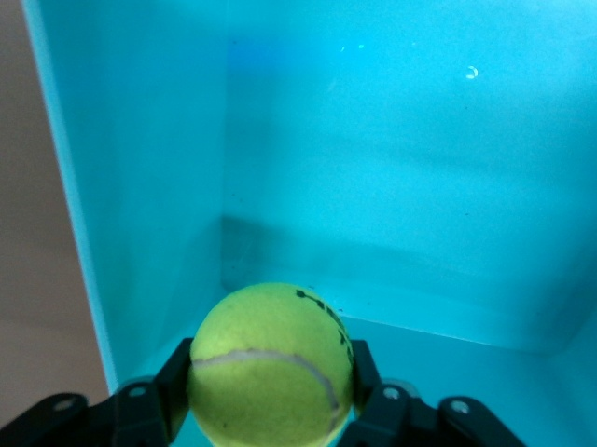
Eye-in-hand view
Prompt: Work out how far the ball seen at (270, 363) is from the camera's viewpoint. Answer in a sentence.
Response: Measured from the camera, the ball seen at (270, 363) is 12.2 cm away.

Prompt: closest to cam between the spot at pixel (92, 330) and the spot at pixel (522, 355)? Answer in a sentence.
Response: Of the two, the spot at pixel (92, 330) and the spot at pixel (522, 355), the one nearest the camera is the spot at pixel (522, 355).

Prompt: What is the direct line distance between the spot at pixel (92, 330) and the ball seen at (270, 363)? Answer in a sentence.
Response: The estimated distance from the ball seen at (270, 363) to the spot at pixel (92, 330) is 22.5 cm.

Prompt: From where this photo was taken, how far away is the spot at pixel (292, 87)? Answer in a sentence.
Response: From the lens, the spot at pixel (292, 87) is about 17.6 cm away.

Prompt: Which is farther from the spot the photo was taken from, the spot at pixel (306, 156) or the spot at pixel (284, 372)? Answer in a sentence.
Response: As for the spot at pixel (306, 156) and the spot at pixel (284, 372), the farther away is the spot at pixel (306, 156).

